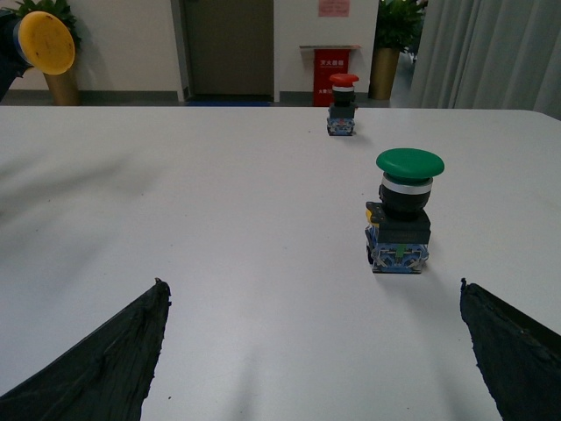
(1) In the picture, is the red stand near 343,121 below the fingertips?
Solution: No.
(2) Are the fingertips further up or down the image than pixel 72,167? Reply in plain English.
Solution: The fingertips are further down in the image.
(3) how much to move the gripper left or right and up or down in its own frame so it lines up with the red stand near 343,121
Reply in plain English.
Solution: It's 7.4cm right and 5.7cm down.
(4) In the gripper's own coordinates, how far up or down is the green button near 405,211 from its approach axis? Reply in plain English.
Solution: It's 3.5cm down in the gripper's frame.
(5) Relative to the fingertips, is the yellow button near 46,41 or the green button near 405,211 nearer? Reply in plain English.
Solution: That would be the green button.
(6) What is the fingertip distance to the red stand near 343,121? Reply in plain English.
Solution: It's 40.5cm.
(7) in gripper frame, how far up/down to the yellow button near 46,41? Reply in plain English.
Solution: Move 5.3cm up.
